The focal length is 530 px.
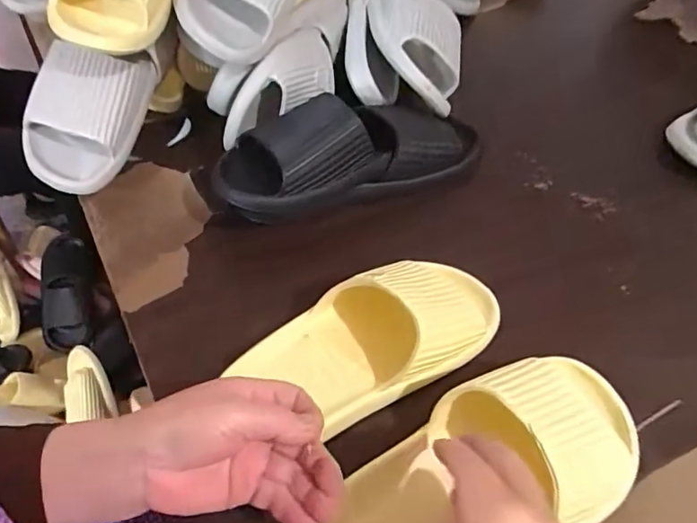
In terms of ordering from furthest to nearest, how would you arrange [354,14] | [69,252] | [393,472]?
[69,252]
[354,14]
[393,472]

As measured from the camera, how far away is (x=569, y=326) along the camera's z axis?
0.52m

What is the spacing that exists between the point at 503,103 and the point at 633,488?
2.777 feet

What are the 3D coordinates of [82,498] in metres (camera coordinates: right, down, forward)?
(-0.150, 0.134, 0.280)

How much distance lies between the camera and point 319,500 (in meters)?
0.31

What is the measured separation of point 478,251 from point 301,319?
21.2cm

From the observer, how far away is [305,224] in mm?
530

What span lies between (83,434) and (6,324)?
979 mm

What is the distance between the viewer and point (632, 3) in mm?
975

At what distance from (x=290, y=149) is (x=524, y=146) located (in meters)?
0.29

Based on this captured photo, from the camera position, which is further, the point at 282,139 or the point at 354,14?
the point at 354,14

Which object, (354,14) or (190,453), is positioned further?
(354,14)

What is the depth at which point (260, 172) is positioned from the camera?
475 mm

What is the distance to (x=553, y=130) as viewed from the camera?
2.136ft

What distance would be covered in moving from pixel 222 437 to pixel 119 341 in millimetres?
811

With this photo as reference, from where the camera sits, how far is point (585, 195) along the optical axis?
612 mm

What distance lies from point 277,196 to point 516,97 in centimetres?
77.3

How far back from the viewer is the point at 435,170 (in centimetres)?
57.3

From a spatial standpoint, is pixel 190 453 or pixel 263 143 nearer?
pixel 190 453

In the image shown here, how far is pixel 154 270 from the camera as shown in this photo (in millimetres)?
459

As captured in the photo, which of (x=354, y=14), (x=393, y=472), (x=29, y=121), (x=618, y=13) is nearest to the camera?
(x=393, y=472)

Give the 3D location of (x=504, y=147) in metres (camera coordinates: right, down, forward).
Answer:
(0.167, -0.127, 0.622)

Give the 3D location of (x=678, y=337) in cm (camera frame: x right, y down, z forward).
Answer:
(27.7, 6.4, 51.4)
